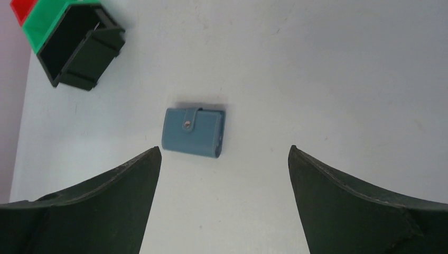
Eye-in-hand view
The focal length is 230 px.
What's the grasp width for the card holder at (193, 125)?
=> 7 cm
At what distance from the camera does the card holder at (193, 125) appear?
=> 36 cm
